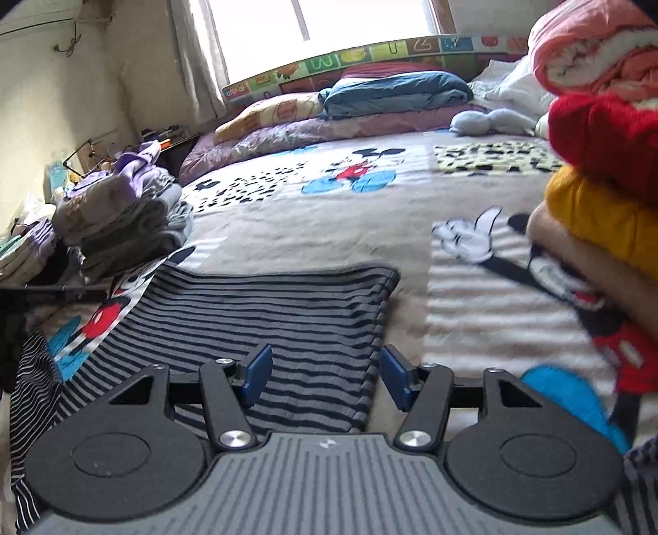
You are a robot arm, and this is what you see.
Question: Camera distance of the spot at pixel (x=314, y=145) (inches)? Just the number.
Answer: 41.2

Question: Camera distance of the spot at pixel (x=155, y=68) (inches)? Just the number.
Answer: 57.3

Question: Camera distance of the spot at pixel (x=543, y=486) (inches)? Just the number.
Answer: 1.4

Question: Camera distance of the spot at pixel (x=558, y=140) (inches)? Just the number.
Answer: 6.6

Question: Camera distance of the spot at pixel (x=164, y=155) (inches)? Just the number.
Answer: 64.6

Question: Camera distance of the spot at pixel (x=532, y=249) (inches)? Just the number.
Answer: 9.8

